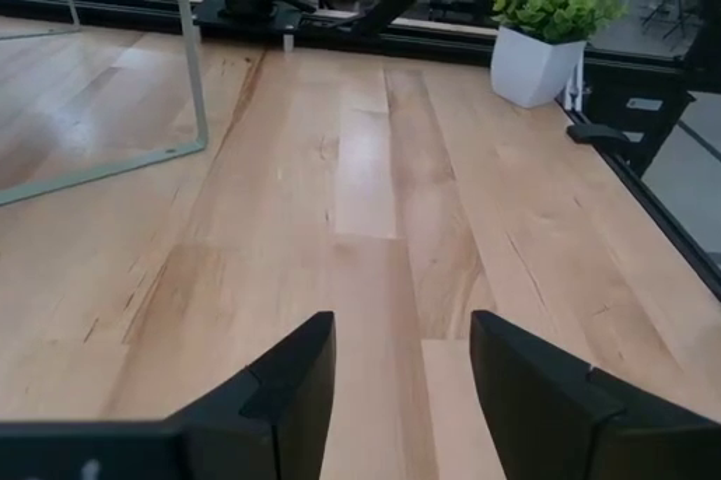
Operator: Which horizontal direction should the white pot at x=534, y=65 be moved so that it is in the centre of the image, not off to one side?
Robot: left
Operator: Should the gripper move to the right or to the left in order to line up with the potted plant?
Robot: right
